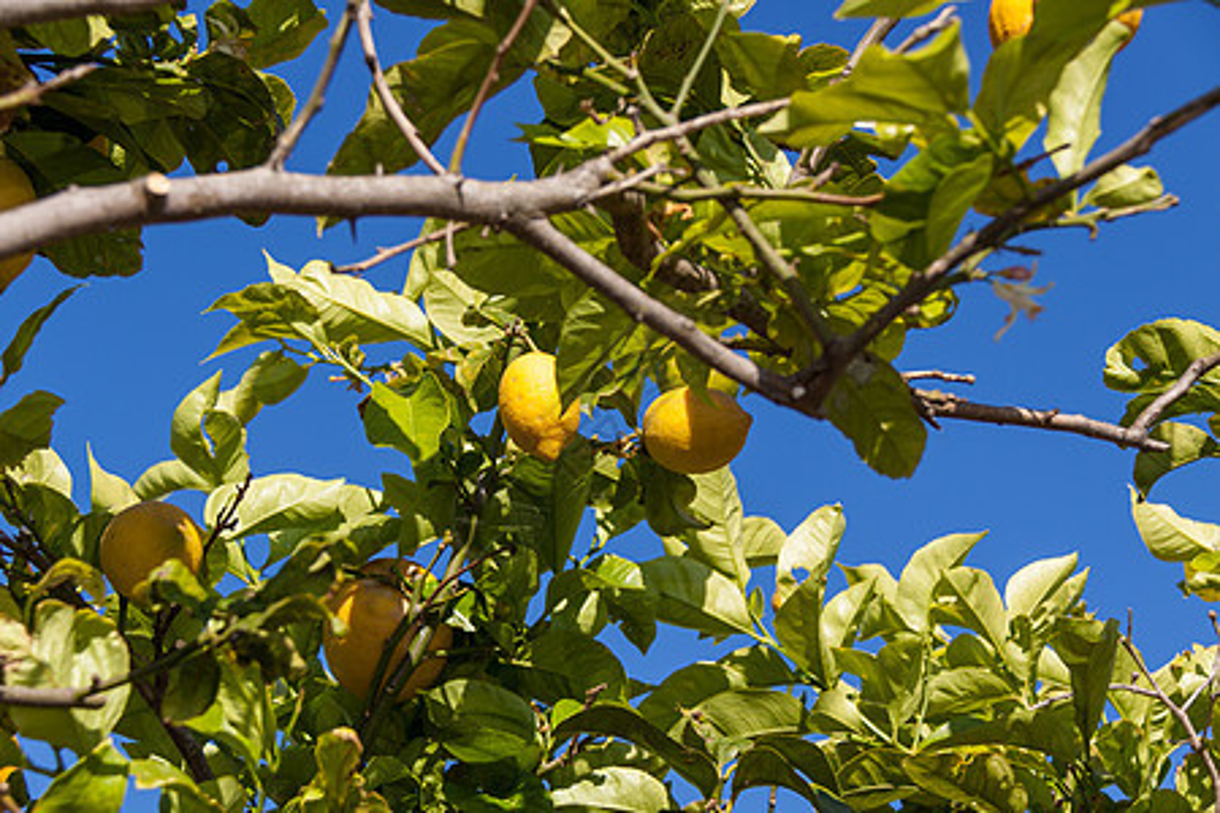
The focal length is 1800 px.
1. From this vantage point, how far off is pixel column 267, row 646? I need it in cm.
Around 111.5 cm.
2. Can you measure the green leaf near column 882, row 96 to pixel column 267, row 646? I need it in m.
Around 0.499 m.
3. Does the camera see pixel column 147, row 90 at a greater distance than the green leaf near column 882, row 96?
Yes.
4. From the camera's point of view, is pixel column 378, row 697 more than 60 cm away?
Yes.
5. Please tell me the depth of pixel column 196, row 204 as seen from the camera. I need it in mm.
Around 968 mm.
